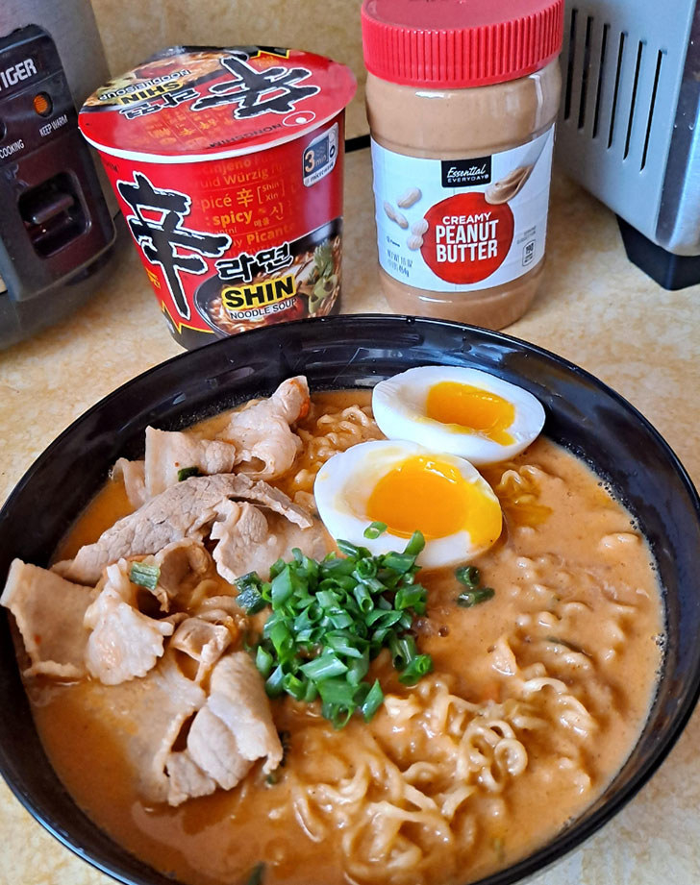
Looking at the egg white at (x=360, y=484), how wide is it?
Options: 1.5 centimetres | 2.4 centimetres | 3.7 centimetres | 5.8 centimetres
=> 3.7 centimetres
How much jaw opening does the green onion garnish at (x=338, y=626) require?
Options: 5.4 centimetres | 8.2 centimetres
=> 5.4 centimetres
Tell me the width of the shin ramyun cup noodle at (x=230, y=182) in the real world.
Options: 4.6 centimetres | 9.5 centimetres | 19.6 centimetres | 2.3 centimetres
=> 9.5 centimetres
